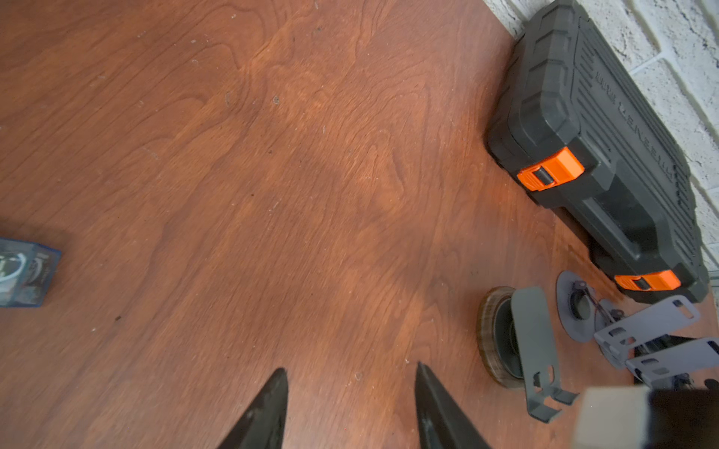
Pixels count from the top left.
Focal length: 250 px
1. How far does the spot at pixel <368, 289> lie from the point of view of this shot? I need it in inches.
Maybe 8.1 inches.
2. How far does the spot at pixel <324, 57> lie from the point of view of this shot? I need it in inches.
Maybe 9.5 inches.
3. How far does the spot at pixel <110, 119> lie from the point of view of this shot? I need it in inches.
Maybe 6.1 inches.
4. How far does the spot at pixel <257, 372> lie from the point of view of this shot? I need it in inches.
Maybe 6.3 inches.
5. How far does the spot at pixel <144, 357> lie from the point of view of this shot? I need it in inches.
Maybe 5.5 inches.
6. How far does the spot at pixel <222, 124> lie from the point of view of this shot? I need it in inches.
Maybe 7.3 inches.
